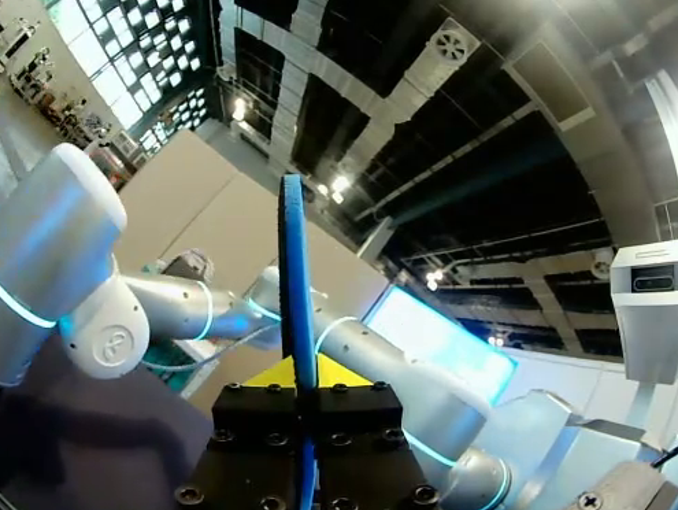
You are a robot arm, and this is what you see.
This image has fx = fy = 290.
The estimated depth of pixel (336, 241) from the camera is 224.8 centimeters.
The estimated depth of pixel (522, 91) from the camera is 358.9 centimeters.
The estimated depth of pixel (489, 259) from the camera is 736.8 centimeters.
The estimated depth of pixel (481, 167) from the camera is 541.1 centimeters.
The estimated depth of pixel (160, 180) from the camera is 220.2 centimeters.
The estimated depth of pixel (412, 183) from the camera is 685.8 centimeters.
